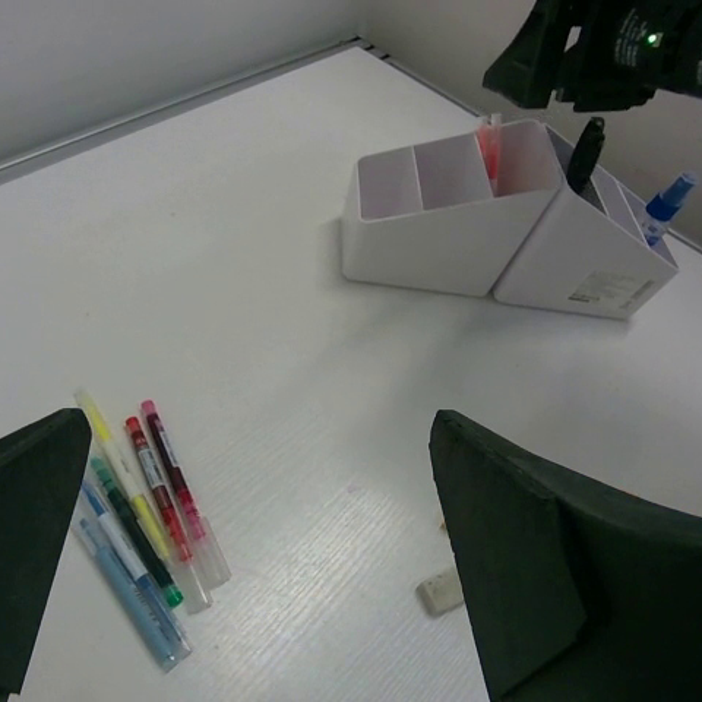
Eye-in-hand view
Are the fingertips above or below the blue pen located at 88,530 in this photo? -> above
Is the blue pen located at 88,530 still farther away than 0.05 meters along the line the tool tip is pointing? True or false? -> true
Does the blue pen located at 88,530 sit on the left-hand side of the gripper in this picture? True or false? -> true
